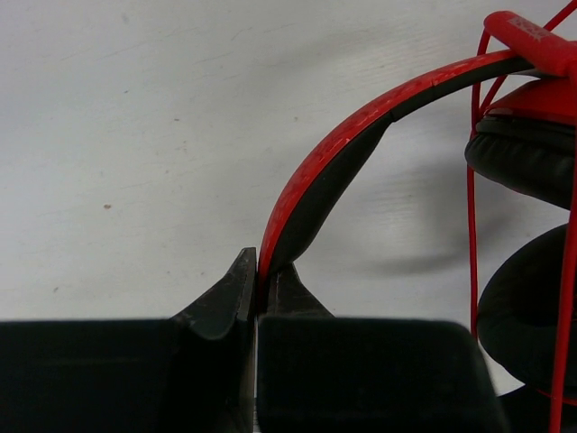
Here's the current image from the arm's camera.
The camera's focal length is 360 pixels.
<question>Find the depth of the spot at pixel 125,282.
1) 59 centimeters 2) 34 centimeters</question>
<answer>2</answer>
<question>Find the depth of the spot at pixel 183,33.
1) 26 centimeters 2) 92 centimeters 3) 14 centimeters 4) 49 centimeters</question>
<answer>1</answer>
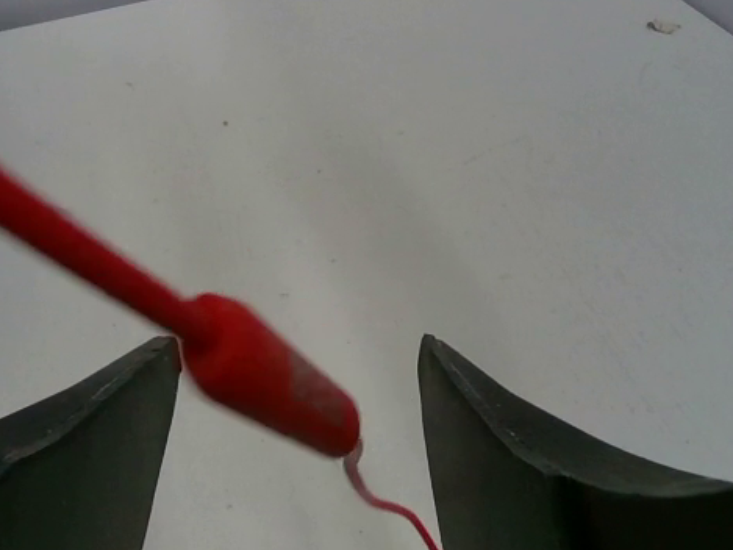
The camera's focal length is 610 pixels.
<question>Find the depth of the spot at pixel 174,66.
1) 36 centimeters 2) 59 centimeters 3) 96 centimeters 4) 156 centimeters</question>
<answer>2</answer>
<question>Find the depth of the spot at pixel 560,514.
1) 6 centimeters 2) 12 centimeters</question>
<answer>1</answer>
